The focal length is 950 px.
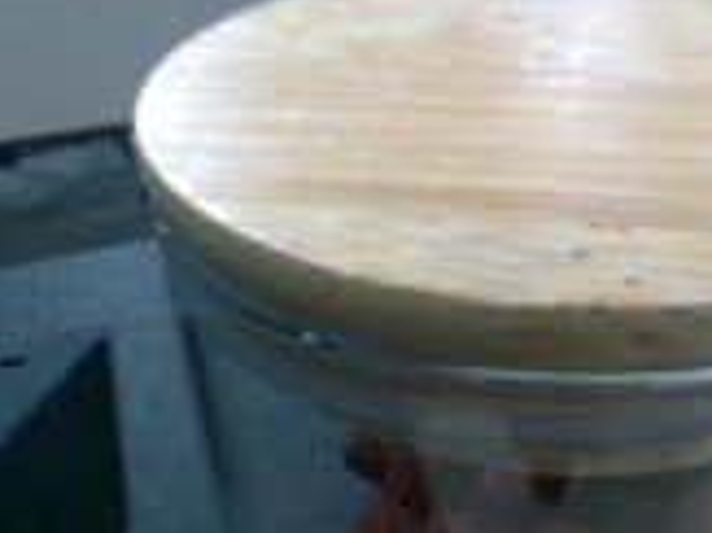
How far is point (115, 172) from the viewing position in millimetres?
2090

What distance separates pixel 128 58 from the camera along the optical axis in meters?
1.520

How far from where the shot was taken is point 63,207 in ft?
6.509

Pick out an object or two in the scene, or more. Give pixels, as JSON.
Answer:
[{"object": "round wooden lid", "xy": [578, 146]}]

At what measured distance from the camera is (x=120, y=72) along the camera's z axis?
1.527m

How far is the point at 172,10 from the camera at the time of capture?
1.498 m

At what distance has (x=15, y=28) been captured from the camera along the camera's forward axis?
1.460 m

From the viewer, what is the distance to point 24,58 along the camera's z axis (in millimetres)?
1485

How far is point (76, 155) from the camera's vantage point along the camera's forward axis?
7.137 feet
